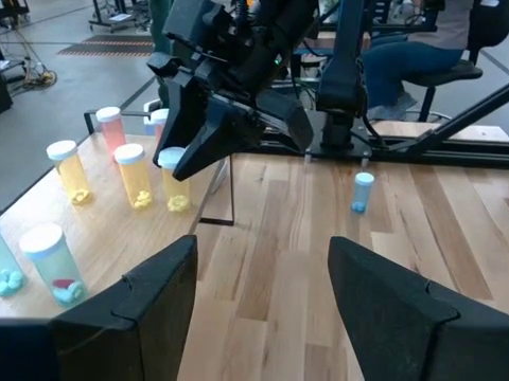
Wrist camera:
(1) If this image is rotated 90 degrees counterclockwise, would the yellow medicine bottle near (63, 151) end up above or below the gripper?
Solution: below
(2) To lose sight of the yellow medicine bottle near (63, 151) as quickly as possible by panning, which way should the camera go, left or right?
Solution: right
